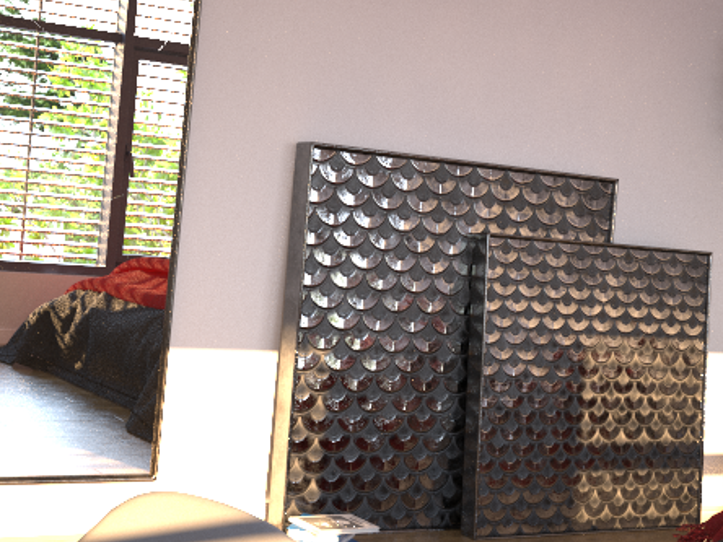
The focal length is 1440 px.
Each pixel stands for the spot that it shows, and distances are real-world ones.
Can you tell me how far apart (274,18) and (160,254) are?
0.81 m

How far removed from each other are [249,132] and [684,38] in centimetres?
180

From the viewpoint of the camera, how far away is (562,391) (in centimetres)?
493

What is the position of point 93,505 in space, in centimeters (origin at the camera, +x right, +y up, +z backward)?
(-81, -71, -437)

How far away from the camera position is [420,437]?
477 centimetres

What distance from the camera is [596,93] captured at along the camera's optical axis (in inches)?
202

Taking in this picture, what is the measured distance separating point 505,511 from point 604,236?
3.47ft

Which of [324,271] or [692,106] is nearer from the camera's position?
[324,271]

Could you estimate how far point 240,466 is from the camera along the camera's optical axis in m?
4.60

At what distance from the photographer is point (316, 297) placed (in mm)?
4544

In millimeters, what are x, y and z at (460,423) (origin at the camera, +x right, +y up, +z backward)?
(334, -518, -4852)

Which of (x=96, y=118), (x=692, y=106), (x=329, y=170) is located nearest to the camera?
(x=96, y=118)

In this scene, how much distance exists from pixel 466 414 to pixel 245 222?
1.00 metres

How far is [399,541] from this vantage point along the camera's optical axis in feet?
15.2

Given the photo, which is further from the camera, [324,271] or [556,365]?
[556,365]

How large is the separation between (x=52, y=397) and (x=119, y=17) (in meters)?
1.12

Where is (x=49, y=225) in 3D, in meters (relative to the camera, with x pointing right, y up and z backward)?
(-0.89, 0.13, -4.19)

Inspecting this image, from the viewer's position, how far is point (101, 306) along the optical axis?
429 centimetres

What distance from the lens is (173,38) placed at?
4.31 meters

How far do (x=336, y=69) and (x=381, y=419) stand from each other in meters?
1.14

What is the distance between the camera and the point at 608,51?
202 inches

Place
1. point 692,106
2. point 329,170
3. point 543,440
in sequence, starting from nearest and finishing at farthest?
1. point 329,170
2. point 543,440
3. point 692,106

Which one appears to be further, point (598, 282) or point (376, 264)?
point (598, 282)
